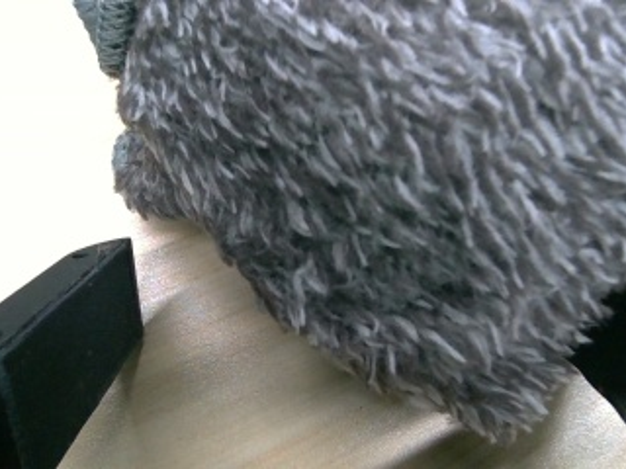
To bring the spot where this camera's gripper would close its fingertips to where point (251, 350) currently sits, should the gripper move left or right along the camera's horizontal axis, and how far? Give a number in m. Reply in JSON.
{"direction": "left", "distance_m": 0.022}

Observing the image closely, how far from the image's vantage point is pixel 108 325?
7.5cm

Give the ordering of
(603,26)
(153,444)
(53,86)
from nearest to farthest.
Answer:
1. (603,26)
2. (153,444)
3. (53,86)

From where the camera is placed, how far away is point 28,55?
139 mm

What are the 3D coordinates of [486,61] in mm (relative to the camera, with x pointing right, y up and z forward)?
(17, 17, 41)

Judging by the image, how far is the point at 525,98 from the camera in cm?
4.1

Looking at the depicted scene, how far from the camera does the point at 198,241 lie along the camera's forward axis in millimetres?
107

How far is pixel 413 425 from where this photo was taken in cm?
8.9

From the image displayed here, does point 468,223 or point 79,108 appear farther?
point 79,108

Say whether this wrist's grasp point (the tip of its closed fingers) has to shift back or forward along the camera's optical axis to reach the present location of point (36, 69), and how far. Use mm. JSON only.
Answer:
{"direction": "forward", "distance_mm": 22}

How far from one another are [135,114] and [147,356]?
0.055 metres

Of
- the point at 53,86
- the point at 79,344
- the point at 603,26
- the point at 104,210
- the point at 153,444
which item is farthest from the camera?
the point at 53,86

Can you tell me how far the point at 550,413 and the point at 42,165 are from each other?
14.4 cm

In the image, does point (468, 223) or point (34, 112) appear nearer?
point (468, 223)

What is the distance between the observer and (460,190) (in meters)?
0.042

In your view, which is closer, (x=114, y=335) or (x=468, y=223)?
(x=468, y=223)

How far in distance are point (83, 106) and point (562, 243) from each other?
0.442 feet

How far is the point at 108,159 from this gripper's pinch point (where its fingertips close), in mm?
73

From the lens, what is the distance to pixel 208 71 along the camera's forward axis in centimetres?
4.8

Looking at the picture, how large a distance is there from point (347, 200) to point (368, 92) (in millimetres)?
11

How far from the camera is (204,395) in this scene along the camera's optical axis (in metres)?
0.092

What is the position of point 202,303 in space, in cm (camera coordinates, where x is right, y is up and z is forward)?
(-2.6, -1.6, 10.1)

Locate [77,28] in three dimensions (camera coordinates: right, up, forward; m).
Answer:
(-0.082, 0.072, 0.145)

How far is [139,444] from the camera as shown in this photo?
0.287ft

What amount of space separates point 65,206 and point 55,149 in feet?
0.068

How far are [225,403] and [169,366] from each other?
0.048 feet

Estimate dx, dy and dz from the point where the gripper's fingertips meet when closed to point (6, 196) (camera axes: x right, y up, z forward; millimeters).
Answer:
(-92, 18, 1)
